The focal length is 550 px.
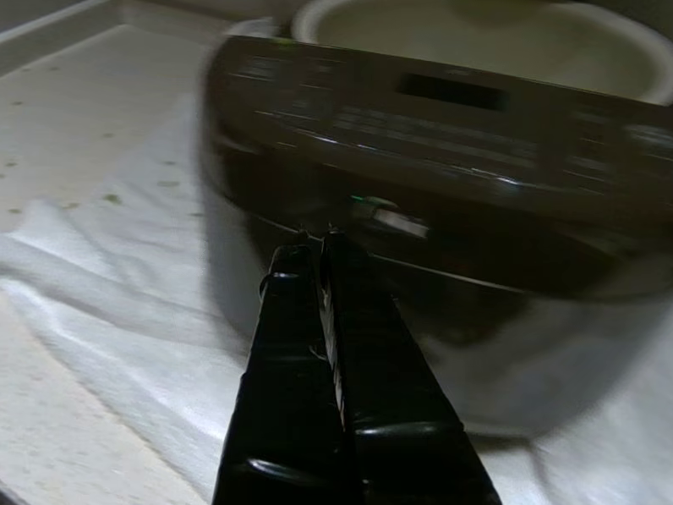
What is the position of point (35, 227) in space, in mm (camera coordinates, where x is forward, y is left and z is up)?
(410, 240, 20)

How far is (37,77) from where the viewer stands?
67.5 cm

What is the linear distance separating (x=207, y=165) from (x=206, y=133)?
0.014m

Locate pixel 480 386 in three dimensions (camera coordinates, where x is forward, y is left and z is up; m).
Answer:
(0.260, -0.066, -0.062)

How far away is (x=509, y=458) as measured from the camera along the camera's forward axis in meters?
0.320

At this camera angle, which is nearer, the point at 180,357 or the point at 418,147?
the point at 418,147

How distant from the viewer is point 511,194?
0.202 m

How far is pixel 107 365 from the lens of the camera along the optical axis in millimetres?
339

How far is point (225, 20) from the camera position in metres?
0.762

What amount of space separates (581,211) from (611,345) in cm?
7.8

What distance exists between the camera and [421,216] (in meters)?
0.208

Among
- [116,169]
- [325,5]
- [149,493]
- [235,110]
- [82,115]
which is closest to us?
[235,110]

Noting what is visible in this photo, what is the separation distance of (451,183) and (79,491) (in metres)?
0.265

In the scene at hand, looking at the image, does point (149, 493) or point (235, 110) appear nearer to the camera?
point (235, 110)

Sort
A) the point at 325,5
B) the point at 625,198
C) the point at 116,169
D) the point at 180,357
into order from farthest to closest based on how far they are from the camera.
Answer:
1. the point at 116,169
2. the point at 325,5
3. the point at 180,357
4. the point at 625,198

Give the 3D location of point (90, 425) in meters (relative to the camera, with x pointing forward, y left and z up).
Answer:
(0.325, 0.156, -0.109)

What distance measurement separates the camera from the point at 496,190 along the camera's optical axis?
0.202 m

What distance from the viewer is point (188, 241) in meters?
0.448

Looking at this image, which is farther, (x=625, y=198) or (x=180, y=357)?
(x=180, y=357)

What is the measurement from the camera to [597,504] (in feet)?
1.000

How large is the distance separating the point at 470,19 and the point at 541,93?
9.74 inches

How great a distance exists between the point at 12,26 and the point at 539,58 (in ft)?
2.123

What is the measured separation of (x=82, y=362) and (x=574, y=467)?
0.306 m
